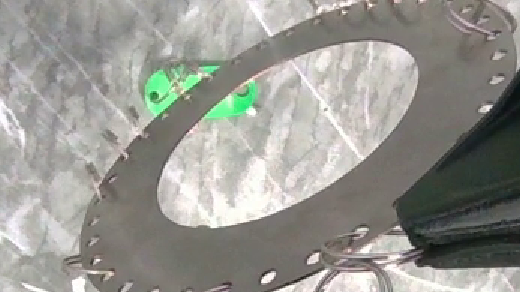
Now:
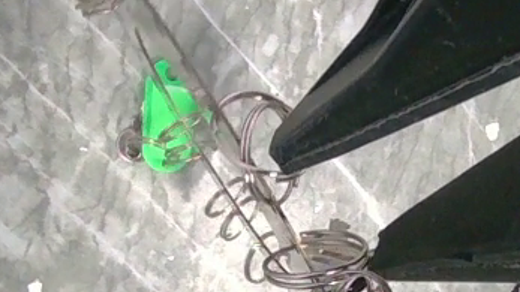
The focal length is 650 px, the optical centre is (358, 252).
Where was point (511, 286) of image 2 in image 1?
out of view
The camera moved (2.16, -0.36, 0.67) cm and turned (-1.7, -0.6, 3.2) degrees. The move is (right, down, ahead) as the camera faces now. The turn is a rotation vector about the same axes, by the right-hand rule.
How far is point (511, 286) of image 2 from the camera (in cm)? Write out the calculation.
Match in image 1: out of view, so can't triangulate
Estimated depth ≈ 40.5 cm
